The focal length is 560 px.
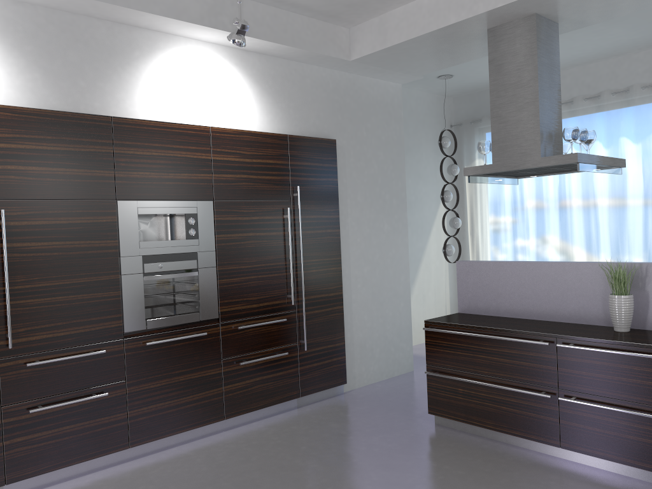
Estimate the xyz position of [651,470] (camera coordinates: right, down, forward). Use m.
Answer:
(1.94, 1.34, 3.36)

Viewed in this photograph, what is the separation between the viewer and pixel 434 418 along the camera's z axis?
4.73 metres

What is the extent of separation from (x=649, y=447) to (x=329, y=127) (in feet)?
12.2

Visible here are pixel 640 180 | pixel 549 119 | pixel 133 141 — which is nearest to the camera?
pixel 133 141

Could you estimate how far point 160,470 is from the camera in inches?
155

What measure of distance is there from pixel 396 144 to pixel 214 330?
9.66 ft

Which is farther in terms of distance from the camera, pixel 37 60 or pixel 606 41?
pixel 606 41

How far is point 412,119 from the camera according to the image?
7.74 meters

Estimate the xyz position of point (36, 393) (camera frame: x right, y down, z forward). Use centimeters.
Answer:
(-189, 97, 368)

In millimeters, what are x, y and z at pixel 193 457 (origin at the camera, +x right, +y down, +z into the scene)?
(-967, 1558, 4131)

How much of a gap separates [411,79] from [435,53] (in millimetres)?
881

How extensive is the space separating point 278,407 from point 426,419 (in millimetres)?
1314

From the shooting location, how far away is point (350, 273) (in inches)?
224

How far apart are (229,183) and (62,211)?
1344 mm

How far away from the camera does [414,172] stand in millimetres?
7751

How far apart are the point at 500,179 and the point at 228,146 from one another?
8.10ft

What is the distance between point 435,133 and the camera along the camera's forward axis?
809cm

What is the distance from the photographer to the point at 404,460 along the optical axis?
12.8 ft

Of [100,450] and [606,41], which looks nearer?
[100,450]

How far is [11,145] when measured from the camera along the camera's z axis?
3598mm

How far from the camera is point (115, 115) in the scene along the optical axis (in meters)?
4.11

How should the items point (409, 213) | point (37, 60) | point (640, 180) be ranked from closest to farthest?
point (37, 60) < point (640, 180) < point (409, 213)

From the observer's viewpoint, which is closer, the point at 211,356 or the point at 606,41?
the point at 211,356
